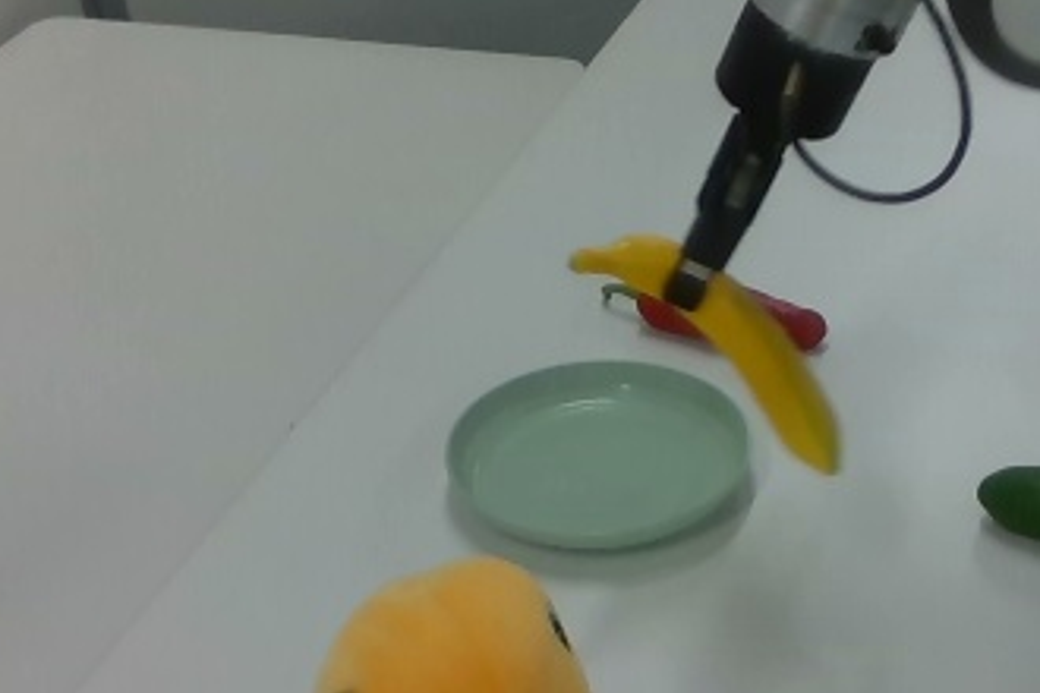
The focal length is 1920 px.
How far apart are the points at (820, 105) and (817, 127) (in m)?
0.014
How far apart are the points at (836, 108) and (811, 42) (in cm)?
4.2
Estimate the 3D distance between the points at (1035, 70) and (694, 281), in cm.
26.3
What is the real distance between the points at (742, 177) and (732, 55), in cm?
6.4
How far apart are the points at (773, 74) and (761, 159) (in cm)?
4.8
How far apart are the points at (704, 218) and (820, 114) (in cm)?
8.1
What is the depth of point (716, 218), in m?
1.017
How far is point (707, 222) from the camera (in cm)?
102.1
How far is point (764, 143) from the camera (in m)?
1.010
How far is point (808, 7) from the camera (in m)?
0.957
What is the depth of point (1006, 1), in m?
0.846
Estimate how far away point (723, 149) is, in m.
1.038
